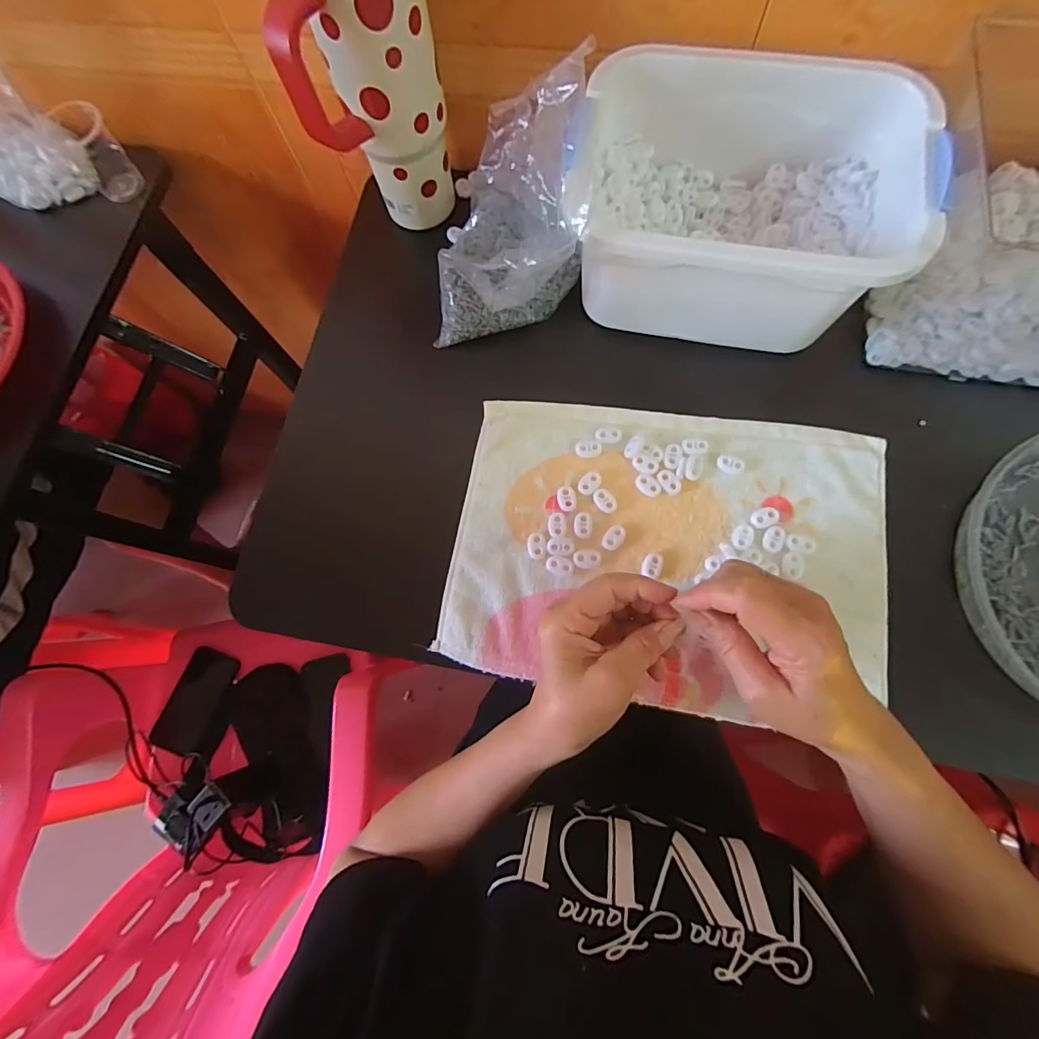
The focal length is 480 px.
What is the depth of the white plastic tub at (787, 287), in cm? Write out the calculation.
Edge pixels: (589, 215), (946, 215)
Real size across the line of sight ≈ 28.8 cm
Apparent size = 946 − 589 = 357 px
Depth = focal length × real size ÷ apparent size = 480 × 28.8 ÷ 357 = 38.7 cm
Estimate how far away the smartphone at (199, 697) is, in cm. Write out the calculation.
Edge pixels: (227, 654), (176, 756)
Real size across the line of sight ≈ 19.4 cm
Apparent size = √((227 − 176)² + (756 − 654)²) = 114 px
Depth = focal length × real size ÷ apparent size = 480 × 19.4 ÷ 114 = 81.7 cm
